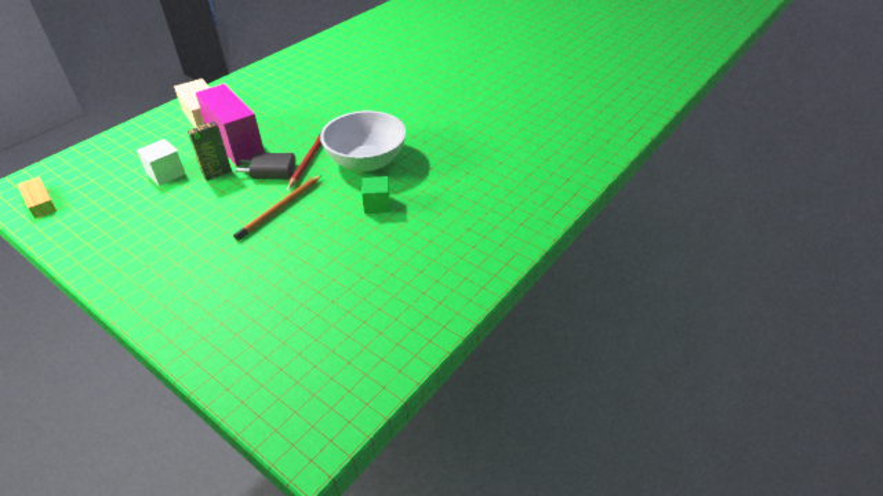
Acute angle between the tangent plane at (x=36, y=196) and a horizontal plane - 1°
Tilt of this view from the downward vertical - 47°
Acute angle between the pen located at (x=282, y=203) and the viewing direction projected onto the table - 35°
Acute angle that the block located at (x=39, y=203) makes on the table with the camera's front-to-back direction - 38°
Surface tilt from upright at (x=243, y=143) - 0°
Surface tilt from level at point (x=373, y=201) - 90°
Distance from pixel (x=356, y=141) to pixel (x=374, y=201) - 13 cm
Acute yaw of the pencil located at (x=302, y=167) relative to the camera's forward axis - 12°
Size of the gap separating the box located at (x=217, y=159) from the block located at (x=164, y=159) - 2 cm
